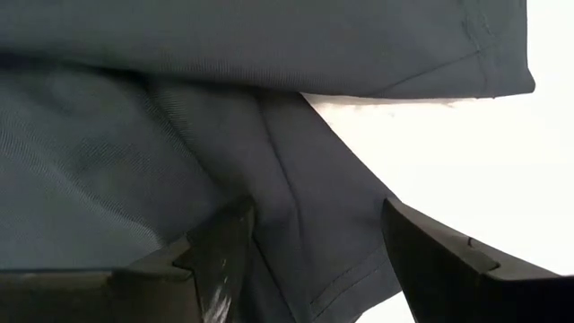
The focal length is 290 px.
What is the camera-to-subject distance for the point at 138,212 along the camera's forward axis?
3.78 inches

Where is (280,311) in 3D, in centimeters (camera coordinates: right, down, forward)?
(-0.3, 5.6, 10.8)

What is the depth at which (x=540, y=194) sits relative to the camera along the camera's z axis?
142mm

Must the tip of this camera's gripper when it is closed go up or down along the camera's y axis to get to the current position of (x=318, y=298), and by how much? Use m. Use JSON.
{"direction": "down", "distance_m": 0.033}

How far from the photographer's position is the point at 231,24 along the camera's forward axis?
0.309ft

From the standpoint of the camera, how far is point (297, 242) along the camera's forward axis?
0.108 meters

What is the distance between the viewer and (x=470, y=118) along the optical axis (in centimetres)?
12.8

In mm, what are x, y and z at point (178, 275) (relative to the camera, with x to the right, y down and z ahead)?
(-21, 21, 54)

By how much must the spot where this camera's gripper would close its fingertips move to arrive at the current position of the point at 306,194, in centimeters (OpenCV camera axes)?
(-0.4, -0.7, 0.0)

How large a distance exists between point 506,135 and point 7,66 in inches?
7.55

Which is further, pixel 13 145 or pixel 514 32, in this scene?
pixel 514 32

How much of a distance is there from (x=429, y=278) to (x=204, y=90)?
0.293 ft

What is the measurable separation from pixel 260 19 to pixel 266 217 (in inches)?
2.70

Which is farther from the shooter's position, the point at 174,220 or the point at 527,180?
the point at 527,180

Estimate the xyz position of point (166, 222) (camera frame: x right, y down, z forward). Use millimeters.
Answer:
(-42, 20, 99)

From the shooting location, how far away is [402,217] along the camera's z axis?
90 mm

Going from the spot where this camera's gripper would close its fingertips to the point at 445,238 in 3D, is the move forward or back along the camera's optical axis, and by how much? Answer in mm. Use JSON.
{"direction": "back", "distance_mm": 35}

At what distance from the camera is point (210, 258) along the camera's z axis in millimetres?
68

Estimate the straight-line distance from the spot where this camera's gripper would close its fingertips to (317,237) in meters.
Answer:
0.010

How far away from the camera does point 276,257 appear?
106mm

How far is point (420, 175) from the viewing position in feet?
0.414

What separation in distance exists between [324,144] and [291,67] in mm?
31

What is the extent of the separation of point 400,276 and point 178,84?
0.096m

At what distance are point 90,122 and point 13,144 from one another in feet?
0.069

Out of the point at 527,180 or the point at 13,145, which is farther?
the point at 527,180
